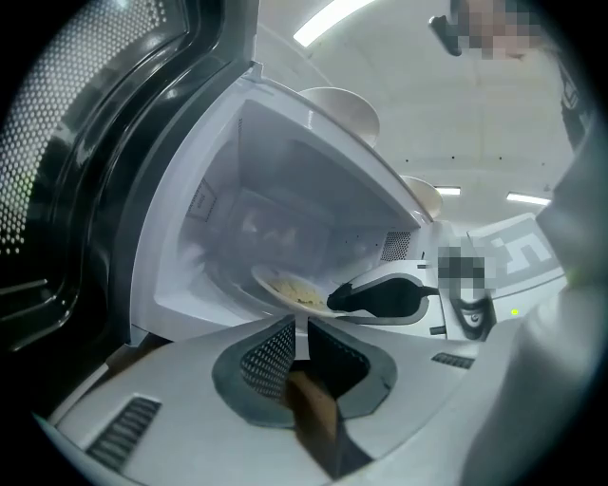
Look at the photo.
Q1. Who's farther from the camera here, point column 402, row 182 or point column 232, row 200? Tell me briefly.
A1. Point column 232, row 200, by depth.

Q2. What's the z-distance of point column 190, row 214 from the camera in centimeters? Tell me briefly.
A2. Looks like 16.0 centimeters.

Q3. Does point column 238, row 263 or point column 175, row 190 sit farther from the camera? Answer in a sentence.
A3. Point column 238, row 263, it's more distant.

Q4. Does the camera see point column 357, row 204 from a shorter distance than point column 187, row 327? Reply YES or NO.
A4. NO.

